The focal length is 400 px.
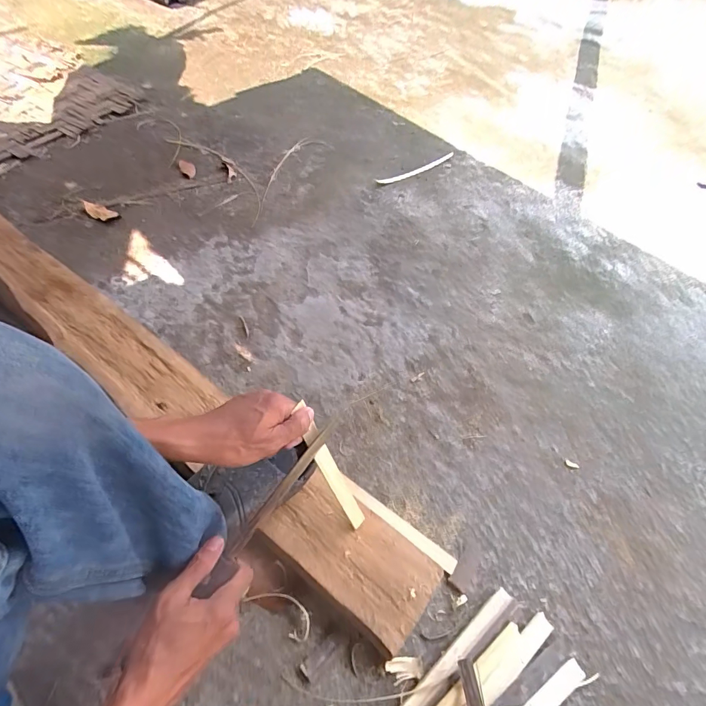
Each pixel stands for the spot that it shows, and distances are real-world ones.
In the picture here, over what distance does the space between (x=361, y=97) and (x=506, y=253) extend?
82.3cm

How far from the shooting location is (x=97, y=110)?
1.167 m

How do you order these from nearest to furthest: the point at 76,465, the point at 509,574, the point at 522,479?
the point at 76,465 < the point at 509,574 < the point at 522,479

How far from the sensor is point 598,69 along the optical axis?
1511 mm

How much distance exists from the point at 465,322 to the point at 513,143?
0.738 meters

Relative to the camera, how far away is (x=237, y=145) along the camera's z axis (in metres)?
1.153

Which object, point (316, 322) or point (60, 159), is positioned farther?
point (60, 159)

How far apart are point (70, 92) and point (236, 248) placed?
0.812 meters

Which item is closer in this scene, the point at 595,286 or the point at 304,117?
the point at 595,286

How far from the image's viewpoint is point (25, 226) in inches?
35.08

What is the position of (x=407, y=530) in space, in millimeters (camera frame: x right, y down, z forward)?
(80, 263, 598)

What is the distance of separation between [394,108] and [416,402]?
1.072 m

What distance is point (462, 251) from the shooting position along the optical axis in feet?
3.094

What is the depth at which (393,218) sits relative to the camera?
1001 millimetres

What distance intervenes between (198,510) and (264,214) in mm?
783

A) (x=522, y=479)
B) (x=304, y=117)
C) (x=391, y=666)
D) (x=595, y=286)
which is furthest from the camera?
(x=304, y=117)

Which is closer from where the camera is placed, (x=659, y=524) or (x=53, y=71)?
(x=659, y=524)

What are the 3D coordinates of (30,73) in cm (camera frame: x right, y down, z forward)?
(-99.1, -86.1, 124.0)

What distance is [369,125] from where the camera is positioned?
1.244 meters

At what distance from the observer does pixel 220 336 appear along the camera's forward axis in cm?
77.7

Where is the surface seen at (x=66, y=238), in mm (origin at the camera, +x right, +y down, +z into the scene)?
(-628, -252, 882)

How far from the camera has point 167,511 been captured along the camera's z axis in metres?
0.313

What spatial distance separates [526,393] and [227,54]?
1.588m
